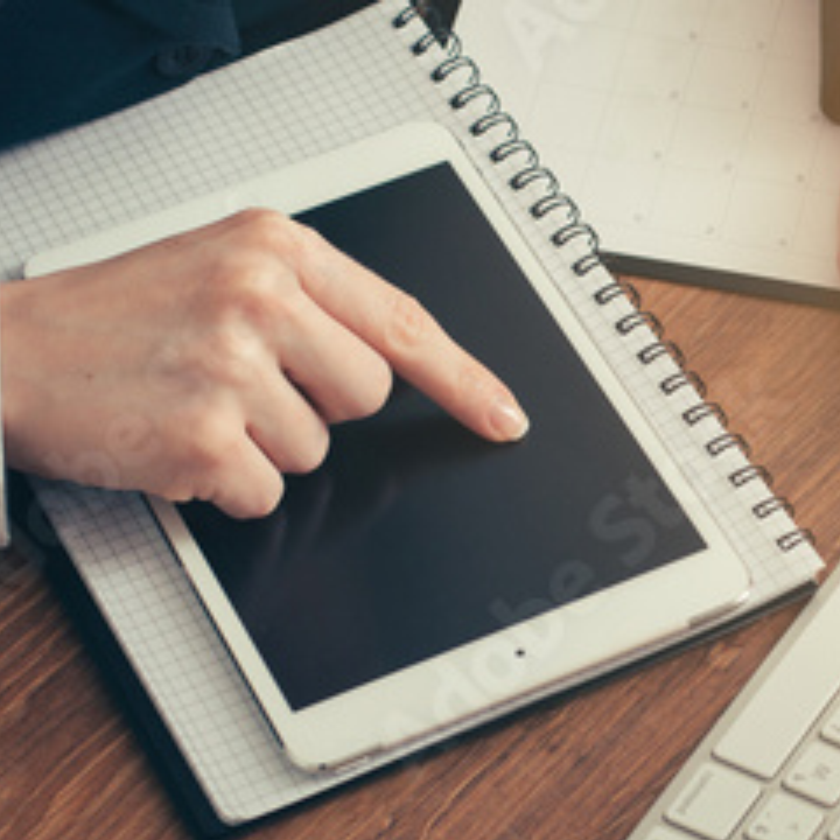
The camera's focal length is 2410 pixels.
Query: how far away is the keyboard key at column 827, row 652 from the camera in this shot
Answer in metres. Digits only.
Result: 0.640
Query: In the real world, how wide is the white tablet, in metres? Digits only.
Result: 0.135
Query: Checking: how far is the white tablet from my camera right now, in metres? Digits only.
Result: 0.650
